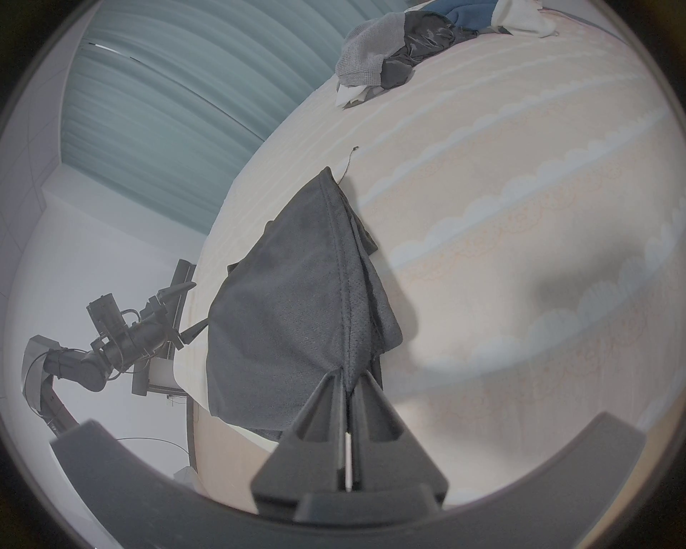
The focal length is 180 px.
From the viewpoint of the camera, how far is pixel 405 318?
0.102 m

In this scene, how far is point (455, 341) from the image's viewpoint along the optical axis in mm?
80

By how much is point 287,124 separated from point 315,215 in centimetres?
88.8

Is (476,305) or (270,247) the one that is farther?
(270,247)

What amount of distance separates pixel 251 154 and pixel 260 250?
170.6 cm

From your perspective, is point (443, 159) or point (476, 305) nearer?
point (476, 305)

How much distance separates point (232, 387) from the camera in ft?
0.575

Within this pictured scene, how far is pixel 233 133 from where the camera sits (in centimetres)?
116.9

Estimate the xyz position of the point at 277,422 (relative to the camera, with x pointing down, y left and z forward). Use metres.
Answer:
(0.120, 0.054, 0.121)

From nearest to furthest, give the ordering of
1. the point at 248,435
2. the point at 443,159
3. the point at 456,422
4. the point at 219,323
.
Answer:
the point at 456,422 < the point at 443,159 < the point at 248,435 < the point at 219,323

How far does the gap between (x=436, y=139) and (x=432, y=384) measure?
18.5 centimetres

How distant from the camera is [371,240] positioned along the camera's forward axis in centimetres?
13.7

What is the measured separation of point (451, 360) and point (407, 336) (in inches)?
1.07

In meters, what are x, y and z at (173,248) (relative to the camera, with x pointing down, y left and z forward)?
(-0.335, 2.112, 1.799)

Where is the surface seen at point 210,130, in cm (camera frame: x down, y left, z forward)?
(-120.3, 109.8, 108.3)

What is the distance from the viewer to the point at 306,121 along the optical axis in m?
0.472

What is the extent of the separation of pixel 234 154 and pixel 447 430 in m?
2.002

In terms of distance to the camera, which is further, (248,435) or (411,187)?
(248,435)

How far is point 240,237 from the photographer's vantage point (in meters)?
0.392

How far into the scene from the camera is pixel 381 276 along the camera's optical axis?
12.3 centimetres

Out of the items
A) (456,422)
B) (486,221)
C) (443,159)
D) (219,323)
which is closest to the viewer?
(456,422)

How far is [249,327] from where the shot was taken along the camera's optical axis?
187mm

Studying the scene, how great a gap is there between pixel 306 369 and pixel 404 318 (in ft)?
0.253
